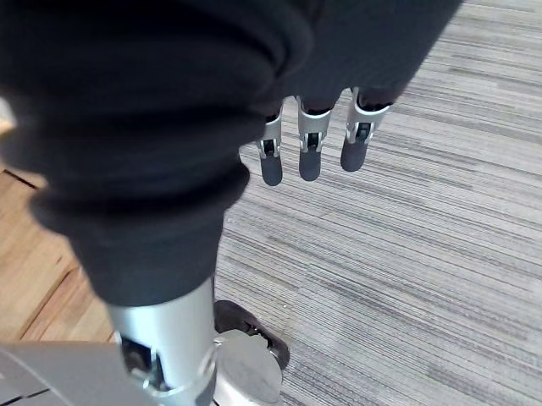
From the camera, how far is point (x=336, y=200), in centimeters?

That's 64.7 cm.

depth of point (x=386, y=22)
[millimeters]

Its depth is about 72 mm.

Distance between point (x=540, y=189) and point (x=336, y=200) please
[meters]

That's roughly 0.428 m.

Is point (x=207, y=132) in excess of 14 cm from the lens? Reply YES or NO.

NO

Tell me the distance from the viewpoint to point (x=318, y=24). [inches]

I'd say 2.6 in.

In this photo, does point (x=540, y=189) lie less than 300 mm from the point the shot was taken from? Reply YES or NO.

NO

